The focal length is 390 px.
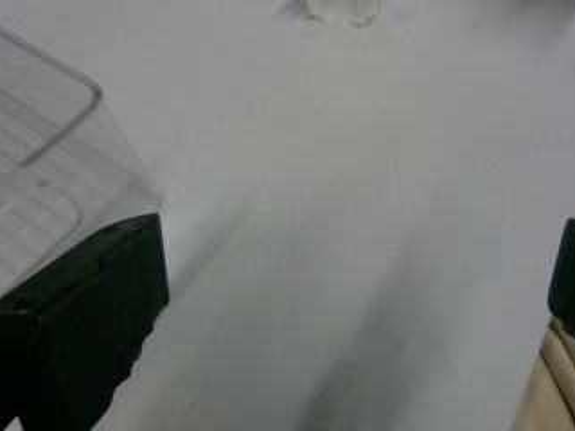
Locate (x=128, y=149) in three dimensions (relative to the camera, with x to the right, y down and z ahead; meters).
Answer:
(-0.068, -0.028, 0.176)

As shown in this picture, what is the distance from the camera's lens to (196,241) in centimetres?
20.4

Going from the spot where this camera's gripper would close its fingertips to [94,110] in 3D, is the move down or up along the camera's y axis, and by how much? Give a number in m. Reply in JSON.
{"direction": "up", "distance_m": 0.045}

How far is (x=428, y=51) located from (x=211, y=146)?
165 millimetres

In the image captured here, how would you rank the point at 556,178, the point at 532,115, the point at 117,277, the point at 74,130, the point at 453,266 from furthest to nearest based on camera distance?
1. the point at 532,115
2. the point at 556,178
3. the point at 453,266
4. the point at 74,130
5. the point at 117,277

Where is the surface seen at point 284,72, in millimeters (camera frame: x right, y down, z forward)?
(-1, -95, 259)

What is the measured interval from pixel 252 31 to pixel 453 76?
0.14 m

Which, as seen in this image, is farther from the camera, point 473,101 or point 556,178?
point 473,101

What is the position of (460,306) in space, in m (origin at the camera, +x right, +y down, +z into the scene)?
(0.084, 0.044, 0.182)

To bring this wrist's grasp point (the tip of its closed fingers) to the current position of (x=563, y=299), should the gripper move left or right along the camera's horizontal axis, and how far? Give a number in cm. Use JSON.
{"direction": "right", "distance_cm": 4.0}

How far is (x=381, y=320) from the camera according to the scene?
18.1cm

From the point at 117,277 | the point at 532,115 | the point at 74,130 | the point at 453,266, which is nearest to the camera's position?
the point at 117,277

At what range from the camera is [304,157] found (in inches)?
8.90

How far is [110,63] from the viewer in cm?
26.8

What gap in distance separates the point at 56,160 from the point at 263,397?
12.3 centimetres

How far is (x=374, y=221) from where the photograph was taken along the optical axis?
0.20 m

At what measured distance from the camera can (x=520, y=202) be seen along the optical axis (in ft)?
0.68

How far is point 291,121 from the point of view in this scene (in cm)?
23.9

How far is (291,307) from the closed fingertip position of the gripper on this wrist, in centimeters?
8.3

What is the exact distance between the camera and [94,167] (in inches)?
6.41

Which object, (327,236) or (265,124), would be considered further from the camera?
(265,124)

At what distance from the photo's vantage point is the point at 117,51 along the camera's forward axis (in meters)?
0.27

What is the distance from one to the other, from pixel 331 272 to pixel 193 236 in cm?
7.3

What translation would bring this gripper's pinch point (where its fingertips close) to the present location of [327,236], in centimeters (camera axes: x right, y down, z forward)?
(0.2, 0.3, 9.0)

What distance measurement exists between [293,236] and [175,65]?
148 mm

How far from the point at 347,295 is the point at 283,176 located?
76 mm
